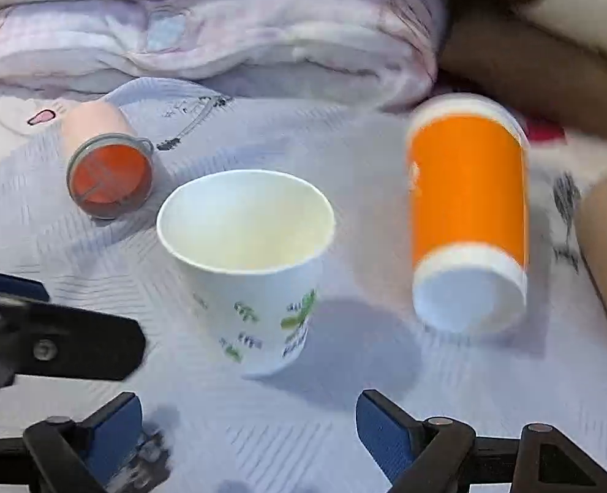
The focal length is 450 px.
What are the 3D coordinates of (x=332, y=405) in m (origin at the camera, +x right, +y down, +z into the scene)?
(0.017, 0.086, 0.240)

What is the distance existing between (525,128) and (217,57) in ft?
1.13

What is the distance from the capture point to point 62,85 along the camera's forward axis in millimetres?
471

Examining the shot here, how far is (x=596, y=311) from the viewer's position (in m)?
0.28

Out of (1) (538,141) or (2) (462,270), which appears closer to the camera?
(2) (462,270)

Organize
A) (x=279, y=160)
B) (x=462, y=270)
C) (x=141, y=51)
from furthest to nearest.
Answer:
(x=141, y=51)
(x=279, y=160)
(x=462, y=270)

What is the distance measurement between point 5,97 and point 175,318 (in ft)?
1.70

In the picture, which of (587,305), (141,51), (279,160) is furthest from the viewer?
(141,51)

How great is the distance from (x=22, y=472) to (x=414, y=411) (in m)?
0.21

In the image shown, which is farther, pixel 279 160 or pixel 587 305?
pixel 279 160

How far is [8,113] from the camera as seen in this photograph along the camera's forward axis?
0.51 metres

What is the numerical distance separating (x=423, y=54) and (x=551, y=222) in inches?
7.56

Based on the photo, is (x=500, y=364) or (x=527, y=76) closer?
(x=500, y=364)

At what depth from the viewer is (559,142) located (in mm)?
460

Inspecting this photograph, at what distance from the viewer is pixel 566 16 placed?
1.269 feet

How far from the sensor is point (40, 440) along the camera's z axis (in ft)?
0.24

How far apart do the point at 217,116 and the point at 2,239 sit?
0.767 feet

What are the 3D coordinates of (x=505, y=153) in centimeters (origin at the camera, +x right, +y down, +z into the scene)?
(13.4, -6.4, 27.9)

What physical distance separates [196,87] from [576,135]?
0.44 metres

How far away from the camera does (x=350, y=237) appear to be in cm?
32.5

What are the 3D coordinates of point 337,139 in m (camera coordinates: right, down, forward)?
(0.031, -0.095, 0.399)

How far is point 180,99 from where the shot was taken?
0.45 m

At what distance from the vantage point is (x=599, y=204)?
0.907 ft
